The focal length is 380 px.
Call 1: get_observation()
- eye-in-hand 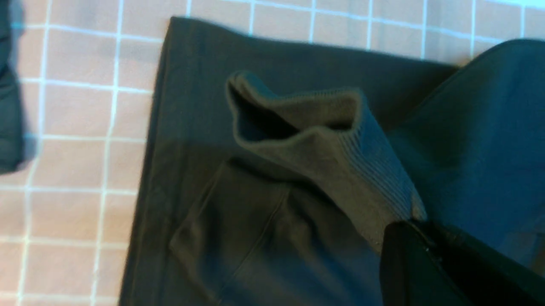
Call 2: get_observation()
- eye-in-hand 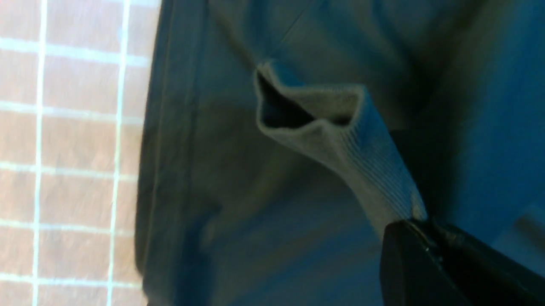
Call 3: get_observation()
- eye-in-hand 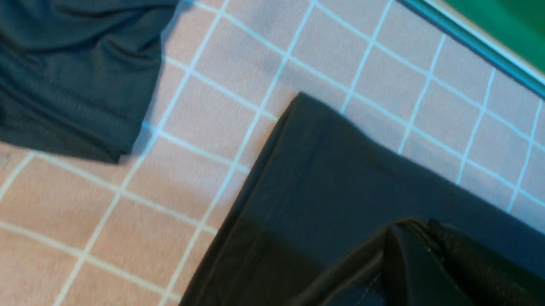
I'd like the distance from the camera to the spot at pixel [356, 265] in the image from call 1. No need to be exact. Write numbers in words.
Two hundred eighty-eight millimetres
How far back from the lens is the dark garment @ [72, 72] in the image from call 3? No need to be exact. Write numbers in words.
Two hundred four millimetres
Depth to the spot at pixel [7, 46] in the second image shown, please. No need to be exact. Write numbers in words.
Two hundred thirty-one millimetres
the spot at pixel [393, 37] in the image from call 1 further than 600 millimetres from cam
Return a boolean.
False
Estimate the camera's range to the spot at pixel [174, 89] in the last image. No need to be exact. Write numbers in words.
Two hundred twenty-two millimetres
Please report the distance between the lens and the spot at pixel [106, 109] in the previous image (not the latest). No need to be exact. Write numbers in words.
Two hundred forty-three millimetres
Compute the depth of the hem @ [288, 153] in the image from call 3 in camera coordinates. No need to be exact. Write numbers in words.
Two hundred thirty-three millimetres
